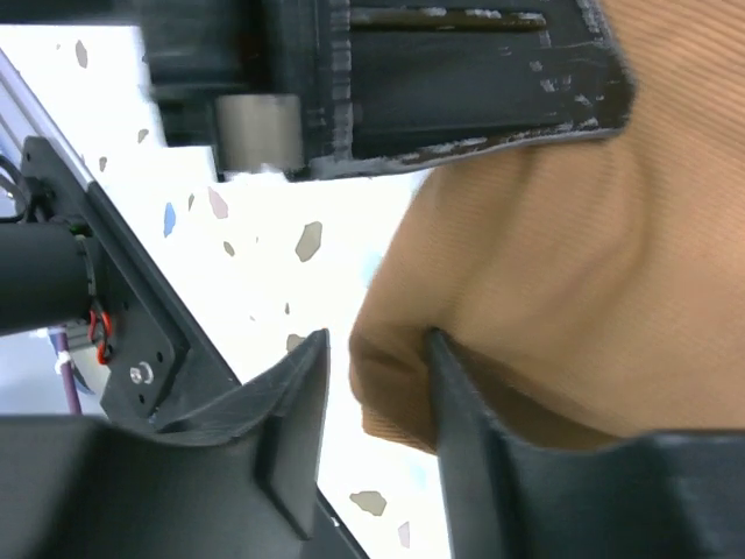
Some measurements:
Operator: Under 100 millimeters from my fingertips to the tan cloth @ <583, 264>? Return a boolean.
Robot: True
